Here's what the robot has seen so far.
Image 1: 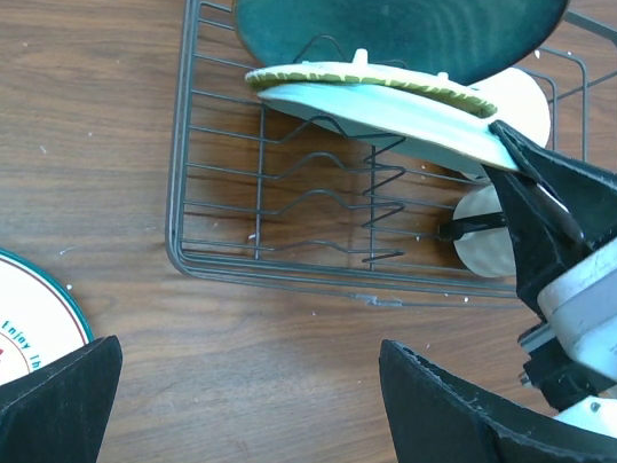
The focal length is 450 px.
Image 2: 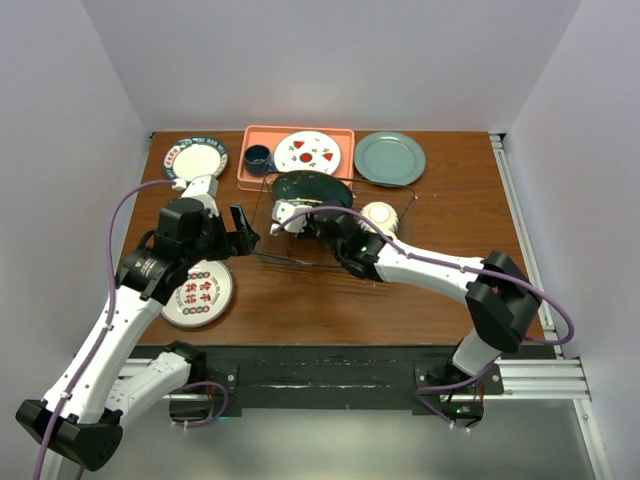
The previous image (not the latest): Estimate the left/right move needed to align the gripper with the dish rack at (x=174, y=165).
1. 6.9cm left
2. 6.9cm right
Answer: 1
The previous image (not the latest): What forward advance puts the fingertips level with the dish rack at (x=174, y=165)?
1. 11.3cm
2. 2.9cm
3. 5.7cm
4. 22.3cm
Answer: 4
